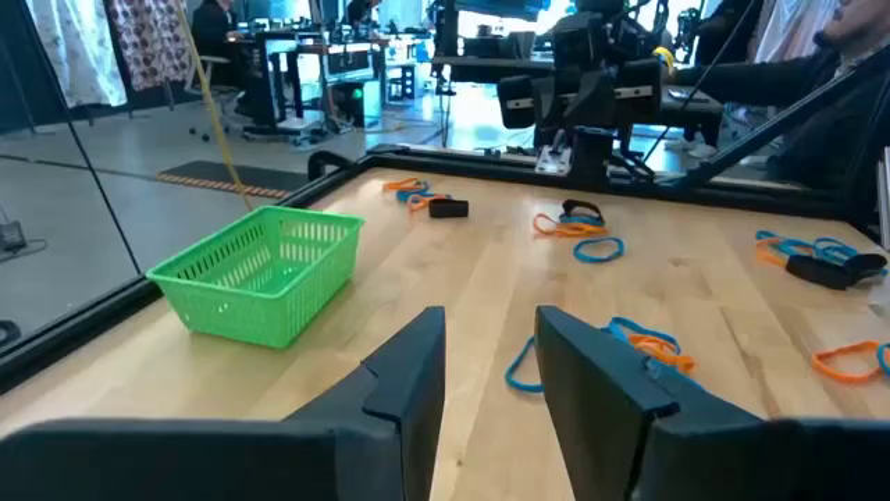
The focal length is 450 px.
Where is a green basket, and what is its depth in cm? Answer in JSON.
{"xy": [267, 297], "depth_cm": 30.3}
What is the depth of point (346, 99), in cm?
411.3
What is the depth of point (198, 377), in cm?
31.6
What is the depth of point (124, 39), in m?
3.87
